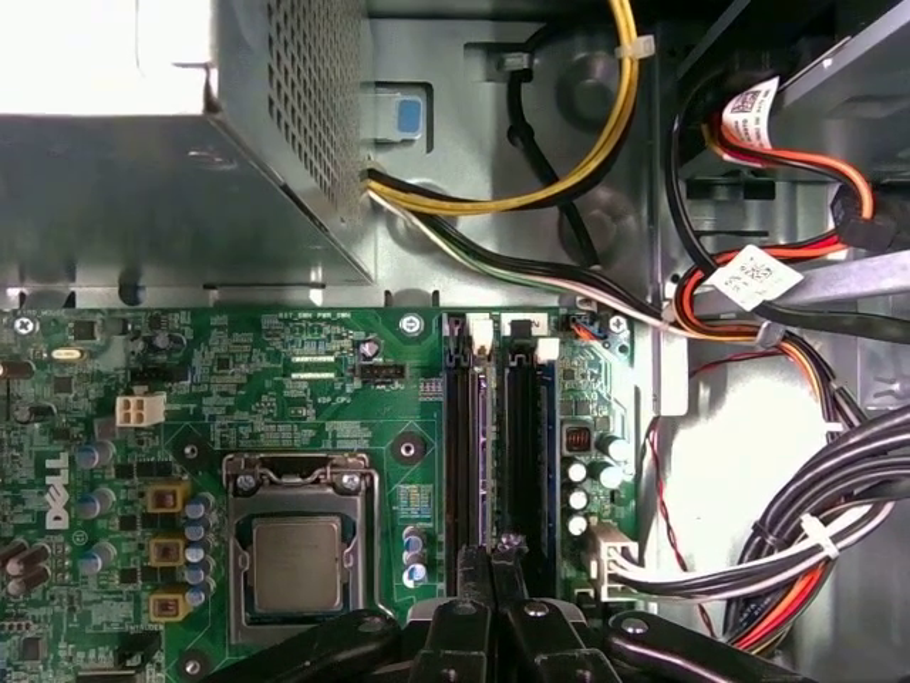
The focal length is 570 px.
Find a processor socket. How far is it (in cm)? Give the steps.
Position in the image: (296, 559)
Opposite edges: (297, 517), (297, 615)
Apparent size = 615 - 517 = 98 px
True size ≈ 3.3 cm
Distance from the camera = focal length × true size / apparent size = 570 × 3.3 / 98 = 19.2 cm
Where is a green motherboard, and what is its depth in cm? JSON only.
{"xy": [357, 429], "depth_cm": 19.7}
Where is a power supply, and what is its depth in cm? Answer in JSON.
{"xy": [172, 158], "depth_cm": 6.8}
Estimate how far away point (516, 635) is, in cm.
8.8
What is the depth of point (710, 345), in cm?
21.4
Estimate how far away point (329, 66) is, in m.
0.119
